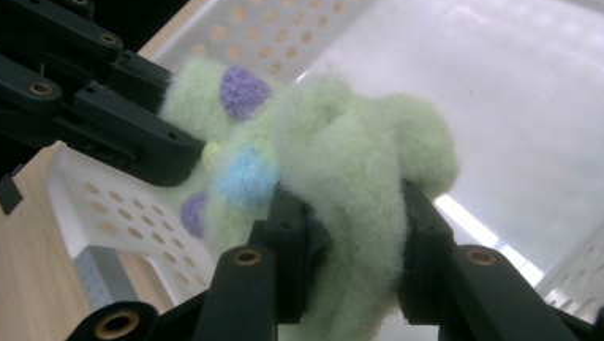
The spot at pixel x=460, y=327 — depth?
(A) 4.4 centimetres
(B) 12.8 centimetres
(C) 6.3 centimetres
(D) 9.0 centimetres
(C)
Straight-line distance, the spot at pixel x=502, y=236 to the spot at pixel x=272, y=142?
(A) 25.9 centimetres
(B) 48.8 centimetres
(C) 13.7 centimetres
(C)
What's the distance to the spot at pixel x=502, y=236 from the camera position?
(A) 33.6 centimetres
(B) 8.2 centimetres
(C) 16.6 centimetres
(C)
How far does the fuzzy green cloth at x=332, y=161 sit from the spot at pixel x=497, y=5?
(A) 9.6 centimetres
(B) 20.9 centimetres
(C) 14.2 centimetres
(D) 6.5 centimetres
(B)
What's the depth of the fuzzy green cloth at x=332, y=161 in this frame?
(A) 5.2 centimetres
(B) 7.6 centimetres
(B)
